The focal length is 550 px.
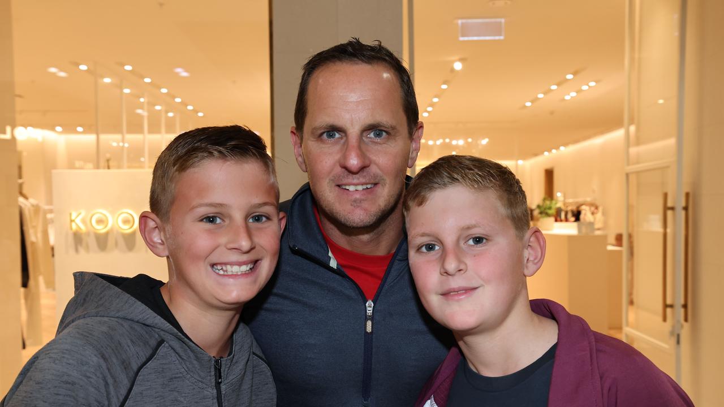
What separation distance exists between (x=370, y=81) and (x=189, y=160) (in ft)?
2.21

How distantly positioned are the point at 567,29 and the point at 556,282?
3.76 meters

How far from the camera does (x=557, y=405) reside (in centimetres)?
124

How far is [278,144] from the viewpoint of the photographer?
3287 mm

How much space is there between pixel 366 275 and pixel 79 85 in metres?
4.87

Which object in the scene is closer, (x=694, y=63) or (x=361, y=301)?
(x=361, y=301)

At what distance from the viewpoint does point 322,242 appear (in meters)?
1.91

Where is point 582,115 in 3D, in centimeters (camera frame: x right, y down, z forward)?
(485, -194, 1205)

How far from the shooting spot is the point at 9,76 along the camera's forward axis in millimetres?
4270

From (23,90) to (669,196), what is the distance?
6.22 meters

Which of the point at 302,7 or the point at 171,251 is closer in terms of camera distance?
the point at 171,251

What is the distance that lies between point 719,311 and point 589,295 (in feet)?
13.0

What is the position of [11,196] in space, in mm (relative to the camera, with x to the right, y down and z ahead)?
(-2720, -50, 4238)

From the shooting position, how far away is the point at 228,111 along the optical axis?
10.3 feet

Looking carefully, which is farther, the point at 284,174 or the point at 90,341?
the point at 284,174

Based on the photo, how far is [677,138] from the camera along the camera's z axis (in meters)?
4.15

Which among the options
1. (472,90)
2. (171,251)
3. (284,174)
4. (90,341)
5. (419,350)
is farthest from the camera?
(472,90)

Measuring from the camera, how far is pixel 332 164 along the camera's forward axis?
5.99ft

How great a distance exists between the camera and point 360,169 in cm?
180

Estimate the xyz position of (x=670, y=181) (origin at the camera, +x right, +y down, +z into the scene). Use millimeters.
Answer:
(2363, -171, 4188)

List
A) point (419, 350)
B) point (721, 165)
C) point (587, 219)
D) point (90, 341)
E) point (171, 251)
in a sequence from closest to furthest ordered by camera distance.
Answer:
point (90, 341) → point (171, 251) → point (419, 350) → point (721, 165) → point (587, 219)

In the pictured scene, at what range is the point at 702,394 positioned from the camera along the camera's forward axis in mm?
3998

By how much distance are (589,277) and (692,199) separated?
12.3 feet
